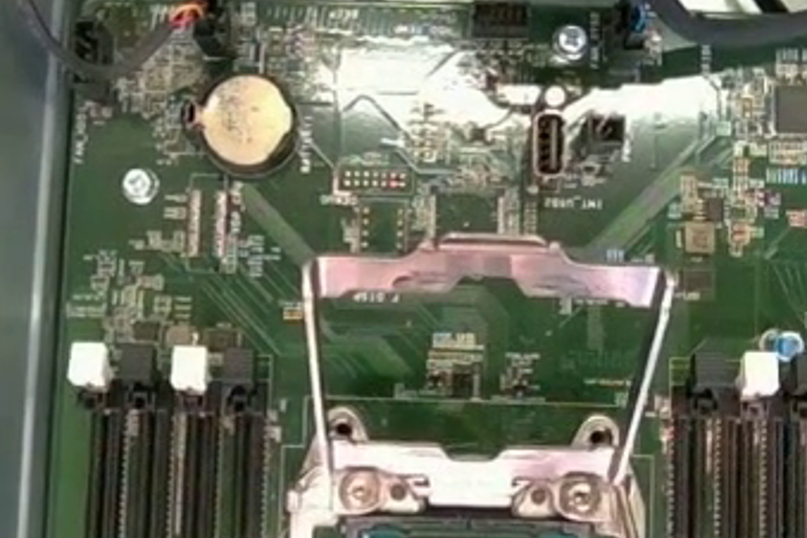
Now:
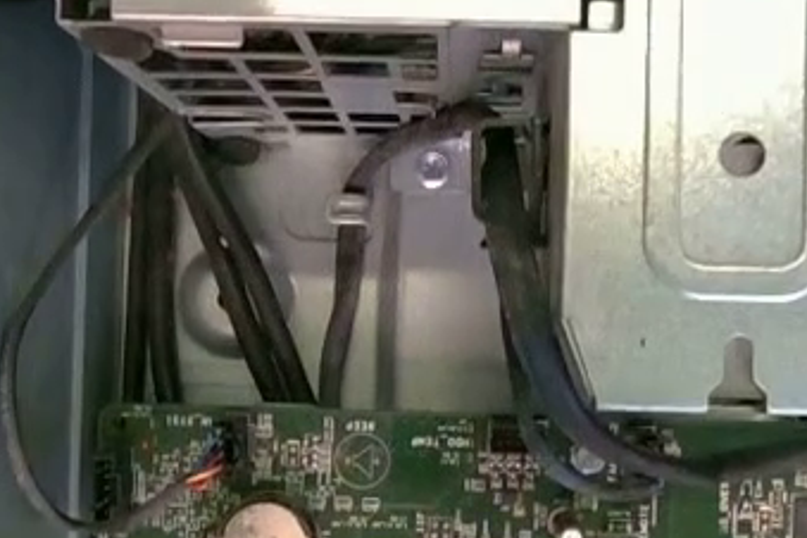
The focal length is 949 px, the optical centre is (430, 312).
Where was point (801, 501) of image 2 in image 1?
[781, 89]
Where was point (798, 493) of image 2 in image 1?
[779, 82]
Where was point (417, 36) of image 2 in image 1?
out of view
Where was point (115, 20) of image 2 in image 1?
out of view
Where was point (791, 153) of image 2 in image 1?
out of view
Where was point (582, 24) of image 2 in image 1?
out of view
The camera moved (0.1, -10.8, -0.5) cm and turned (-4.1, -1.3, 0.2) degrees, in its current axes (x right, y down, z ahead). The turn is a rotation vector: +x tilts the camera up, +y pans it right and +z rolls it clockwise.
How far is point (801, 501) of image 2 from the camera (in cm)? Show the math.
Same point in image 1: (781, 89)
Lens distortion: small
Corrected for the turn = (781, 89) rotated by (4.1, 1.3, -0.2) degrees = (812, 12)
Disparity in y = 12 - 501 = -489 px
Pixels from centre = 12 - 312 = -300 px
Depth = (focal length * move down - pixels from centre * move ahead) / disparity = (949 * (-10.8) - (-300) * (-0.5)) / (-489) = (-10249.2 - 150) / (-489) = -10399.2 / (-489) = 21.3 cm
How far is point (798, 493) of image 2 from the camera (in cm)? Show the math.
Same point in image 1: (779, 82)
Lens distortion: small
Corrected for the turn = (779, 82) rotated by (4.1, 1.3, -0.2) degrees = (810, 5)
Disparity in y = 5 - 493 = -488 px
Pixels from centre = 5 - 312 = -307 px
Depth = (focal length * move down - pixels from centre * move ahead) / disparity = (949 * (-10.8) - (-307) * (-0.5)) / (-488) = (-10249.2 - 153.5) / (-488) = -10402.7 / (-488) = 21.3 cm
